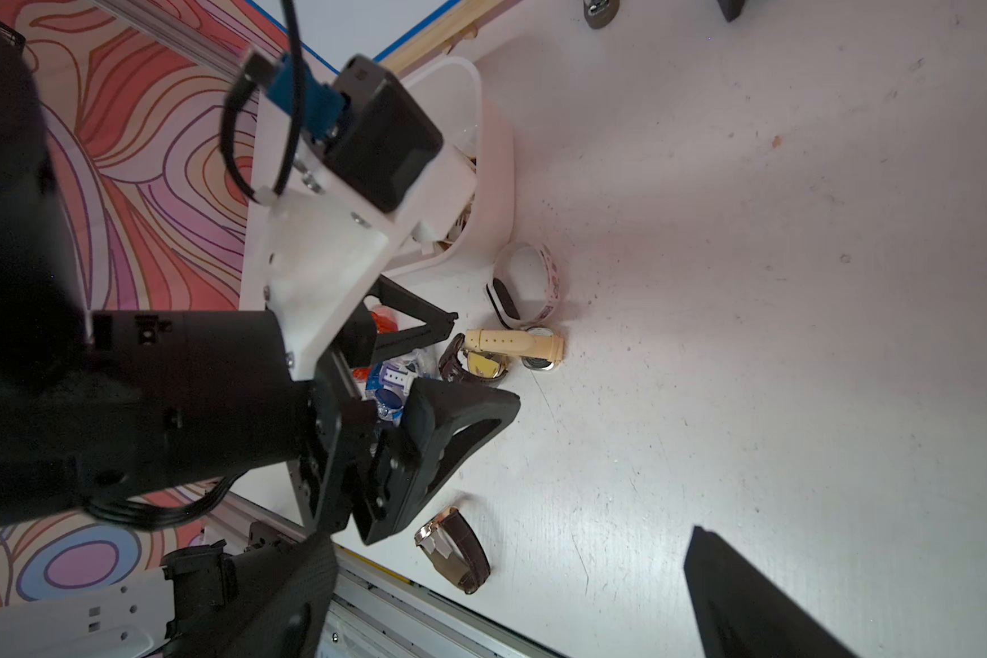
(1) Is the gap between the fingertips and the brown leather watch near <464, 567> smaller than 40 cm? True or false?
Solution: True.
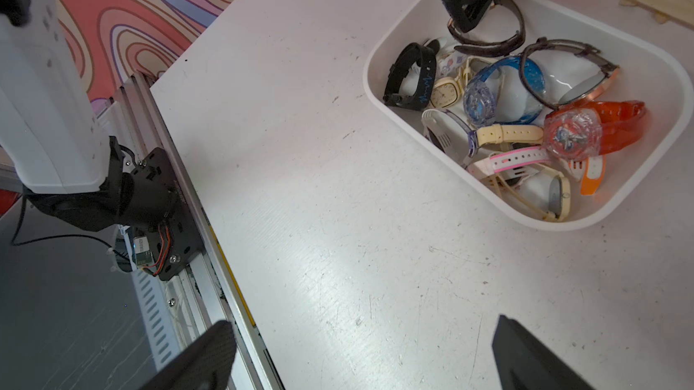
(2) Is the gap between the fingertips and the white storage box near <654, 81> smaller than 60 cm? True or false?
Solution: True.
